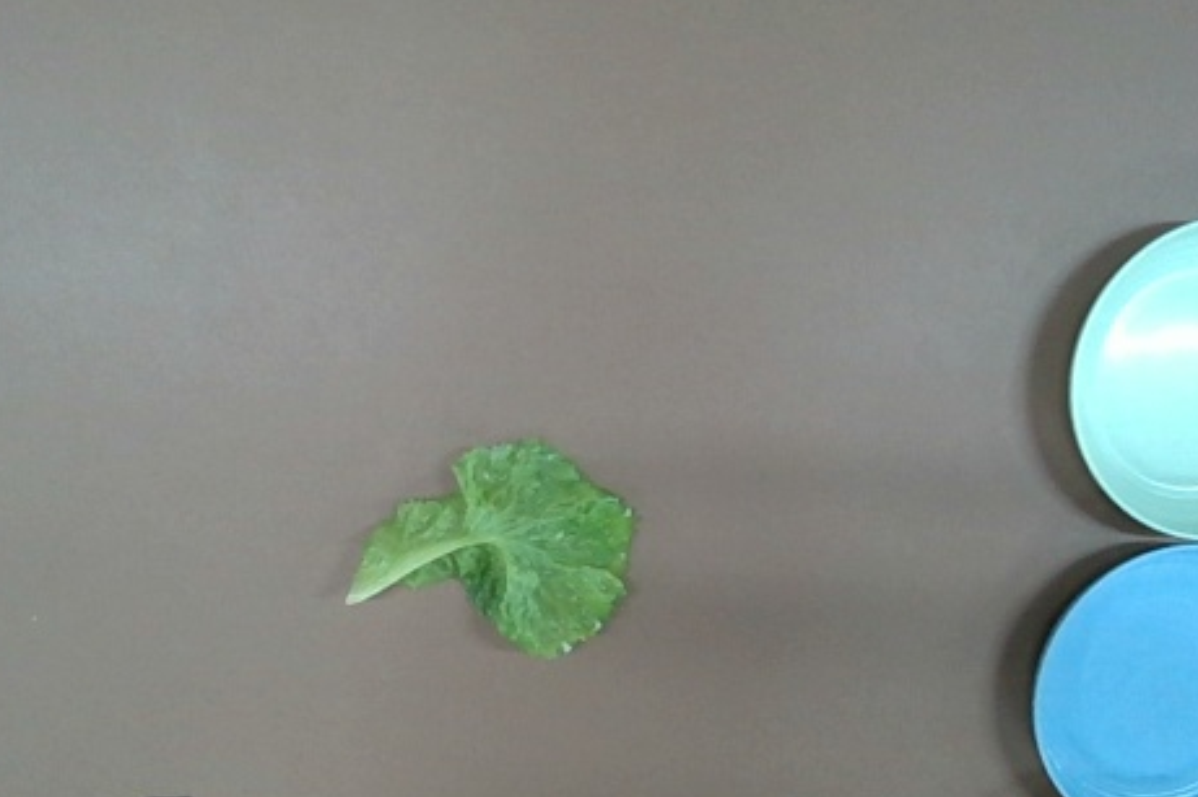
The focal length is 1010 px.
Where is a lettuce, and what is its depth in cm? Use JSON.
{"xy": [528, 533], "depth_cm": 60.6}
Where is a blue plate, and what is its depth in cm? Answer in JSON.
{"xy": [1186, 676], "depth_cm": 65.6}
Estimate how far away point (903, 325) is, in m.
0.620
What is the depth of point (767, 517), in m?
0.630
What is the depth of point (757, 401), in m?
0.620
